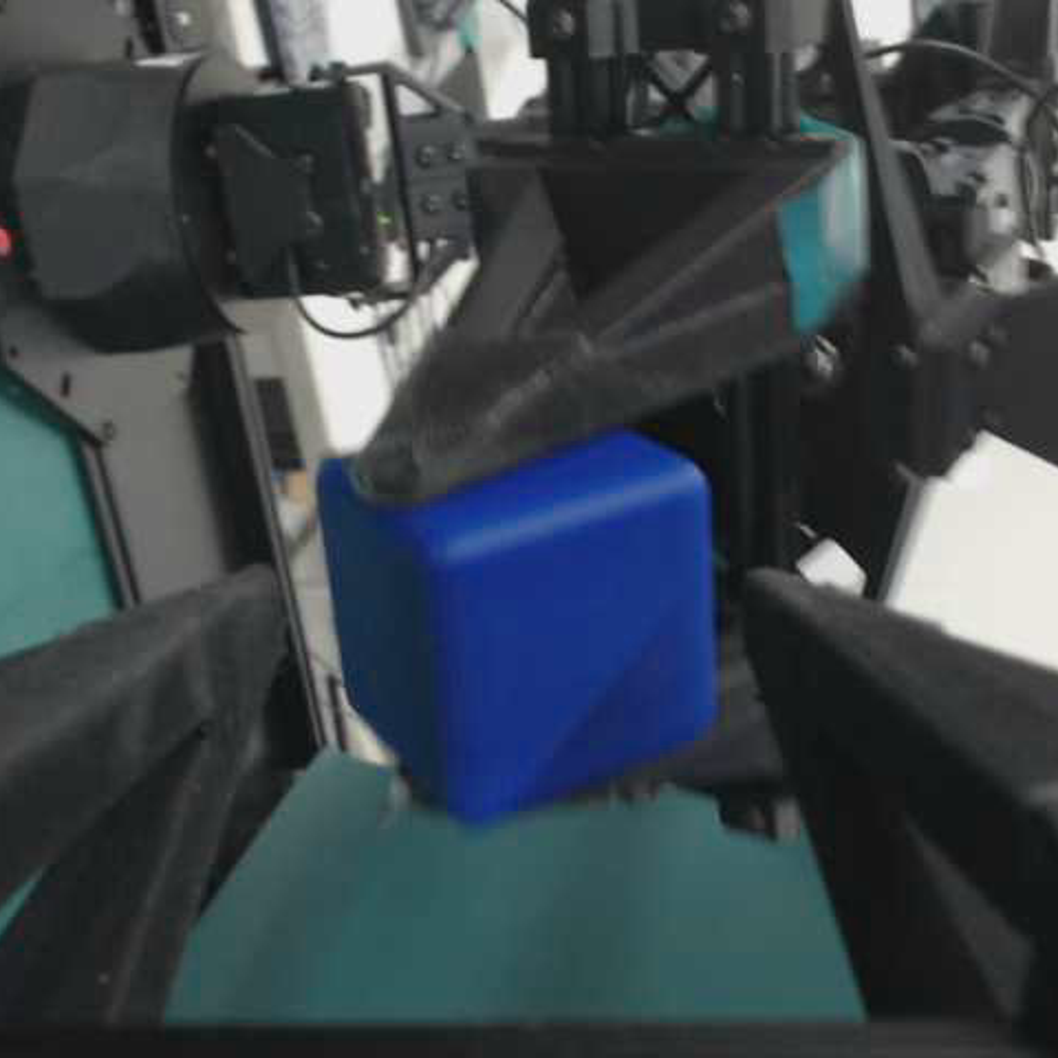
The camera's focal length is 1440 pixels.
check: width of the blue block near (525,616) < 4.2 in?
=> yes
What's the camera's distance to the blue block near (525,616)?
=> around 167 mm
